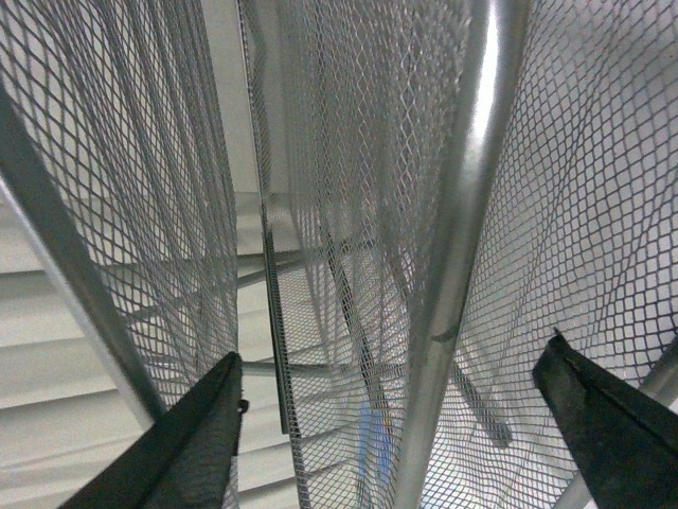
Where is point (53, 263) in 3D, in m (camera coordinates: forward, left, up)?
(0.066, 0.045, -0.001)

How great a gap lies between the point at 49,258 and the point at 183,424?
0.04 metres

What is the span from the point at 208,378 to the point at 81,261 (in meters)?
0.04

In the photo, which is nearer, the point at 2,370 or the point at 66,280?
the point at 66,280

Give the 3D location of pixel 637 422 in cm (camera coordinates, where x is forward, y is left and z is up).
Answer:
(7.3, -5.2, -2.9)

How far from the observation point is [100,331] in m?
0.07

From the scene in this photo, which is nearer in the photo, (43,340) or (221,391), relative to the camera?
(221,391)

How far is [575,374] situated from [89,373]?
0.51m

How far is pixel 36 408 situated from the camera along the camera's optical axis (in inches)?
18.57

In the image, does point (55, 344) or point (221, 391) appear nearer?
point (221, 391)

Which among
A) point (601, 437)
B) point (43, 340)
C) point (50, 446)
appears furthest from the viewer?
point (50, 446)

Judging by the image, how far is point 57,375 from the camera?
45.0cm

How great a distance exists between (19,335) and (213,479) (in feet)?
1.38

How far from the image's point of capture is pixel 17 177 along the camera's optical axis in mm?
61

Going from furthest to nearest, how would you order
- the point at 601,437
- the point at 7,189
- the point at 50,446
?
the point at 50,446 > the point at 601,437 > the point at 7,189

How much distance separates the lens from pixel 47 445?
0.50 metres

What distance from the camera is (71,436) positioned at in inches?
19.88

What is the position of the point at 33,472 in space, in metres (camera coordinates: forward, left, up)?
(0.520, 0.380, -0.264)

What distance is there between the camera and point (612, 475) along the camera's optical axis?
0.08m

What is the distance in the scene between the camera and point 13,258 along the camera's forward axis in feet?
1.22

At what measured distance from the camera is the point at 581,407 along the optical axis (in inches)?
3.42
